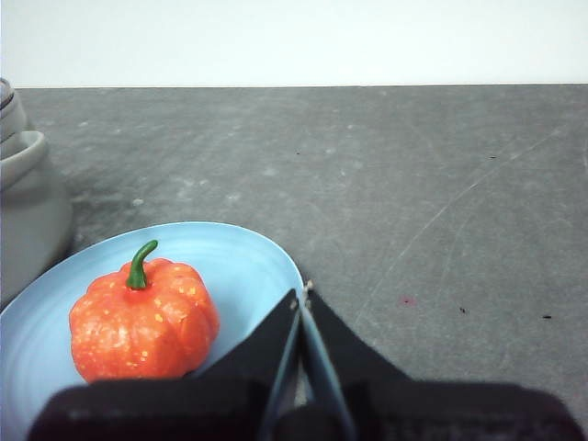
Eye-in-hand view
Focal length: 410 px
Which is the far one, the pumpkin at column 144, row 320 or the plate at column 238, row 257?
That would be the plate.
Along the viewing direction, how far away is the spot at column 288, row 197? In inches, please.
Its depth is about 16.6 in.
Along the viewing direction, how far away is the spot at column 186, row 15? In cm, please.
About 72.7 cm from the camera.
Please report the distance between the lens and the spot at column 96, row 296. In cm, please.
About 23.2 cm from the camera.
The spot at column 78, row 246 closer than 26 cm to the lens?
no
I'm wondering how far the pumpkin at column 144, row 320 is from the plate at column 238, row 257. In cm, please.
12.1 cm
